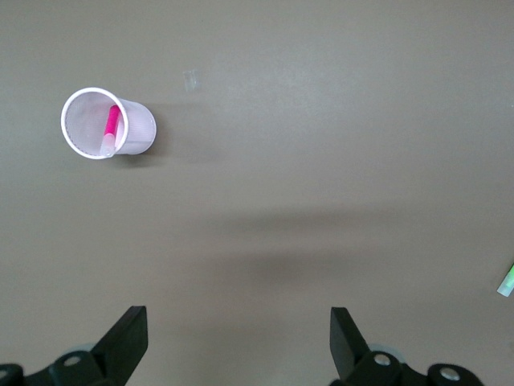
**How far should the end effector advance along its axis to be level with the magenta-pink marker at 108,148? Measure in inches. Return JSON.**
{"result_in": 9.2}

**What lateral offset do the fingertips have to make up to be aligned with the magenta-pink marker at 108,148? Measure in inches. Return JSON. Count right as positive.**
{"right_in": -7.1}

**vertical offset of the magenta-pink marker at 108,148 from the tool axis in the gripper's frame? Measure in inches. Return JSON. Positive means up.**
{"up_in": 4.0}

